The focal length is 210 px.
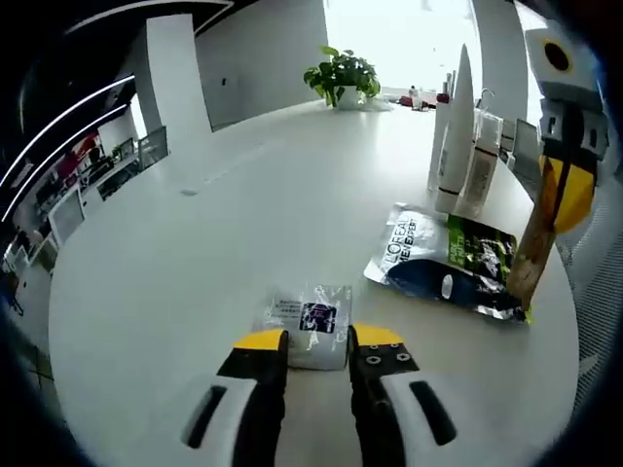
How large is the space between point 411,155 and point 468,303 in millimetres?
304

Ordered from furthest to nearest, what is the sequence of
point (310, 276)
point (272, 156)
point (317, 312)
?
1. point (272, 156)
2. point (310, 276)
3. point (317, 312)

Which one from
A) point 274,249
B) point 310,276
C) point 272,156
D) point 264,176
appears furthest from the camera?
point 272,156

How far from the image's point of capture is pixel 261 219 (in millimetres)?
223

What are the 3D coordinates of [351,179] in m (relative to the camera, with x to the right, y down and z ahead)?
(0.051, -0.074, 0.273)

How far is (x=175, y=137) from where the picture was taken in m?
1.972

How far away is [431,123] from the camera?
0.617 metres

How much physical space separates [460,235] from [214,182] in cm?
37.3

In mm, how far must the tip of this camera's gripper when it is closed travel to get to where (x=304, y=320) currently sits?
11

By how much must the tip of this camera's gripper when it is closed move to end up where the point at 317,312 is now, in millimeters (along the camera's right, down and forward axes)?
(5, 3, 9)

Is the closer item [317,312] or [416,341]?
[416,341]

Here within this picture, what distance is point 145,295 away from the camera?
5.96 inches

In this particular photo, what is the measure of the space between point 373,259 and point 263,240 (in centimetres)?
10.4

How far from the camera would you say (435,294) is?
127mm

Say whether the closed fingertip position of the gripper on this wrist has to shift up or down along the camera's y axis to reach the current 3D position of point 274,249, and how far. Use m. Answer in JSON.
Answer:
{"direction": "up", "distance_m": 0.036}

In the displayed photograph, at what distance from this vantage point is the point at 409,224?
0.612 ft

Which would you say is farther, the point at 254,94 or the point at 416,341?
the point at 254,94

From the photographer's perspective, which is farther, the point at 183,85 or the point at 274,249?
the point at 183,85

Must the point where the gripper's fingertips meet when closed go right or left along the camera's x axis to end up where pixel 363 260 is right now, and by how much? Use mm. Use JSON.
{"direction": "right", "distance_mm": 42}

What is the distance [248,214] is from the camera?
233 mm

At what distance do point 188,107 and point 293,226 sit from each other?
2906 mm

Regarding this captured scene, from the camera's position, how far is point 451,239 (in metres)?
0.163

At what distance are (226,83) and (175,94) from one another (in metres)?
0.971

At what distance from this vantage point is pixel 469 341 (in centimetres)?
9.6

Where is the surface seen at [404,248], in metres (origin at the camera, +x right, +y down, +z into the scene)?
(0.076, 0.013, 0.163)

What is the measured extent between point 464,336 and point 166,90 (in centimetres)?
301.6

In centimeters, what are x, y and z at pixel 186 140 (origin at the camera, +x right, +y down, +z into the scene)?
(-170.1, -123.3, 213.0)
